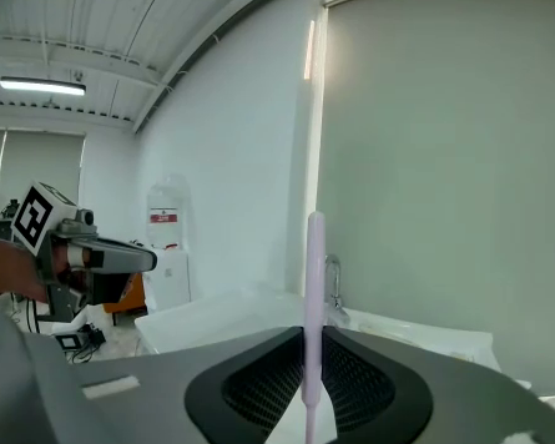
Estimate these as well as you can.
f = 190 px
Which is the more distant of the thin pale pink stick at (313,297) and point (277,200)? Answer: point (277,200)
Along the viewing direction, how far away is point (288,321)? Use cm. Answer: about 63.1 centimetres
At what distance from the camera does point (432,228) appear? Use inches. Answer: about 20.3 inches
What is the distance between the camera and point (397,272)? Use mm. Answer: about 590 millimetres
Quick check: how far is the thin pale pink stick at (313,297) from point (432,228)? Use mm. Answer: about 653 millimetres
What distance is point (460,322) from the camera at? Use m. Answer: about 0.414 metres
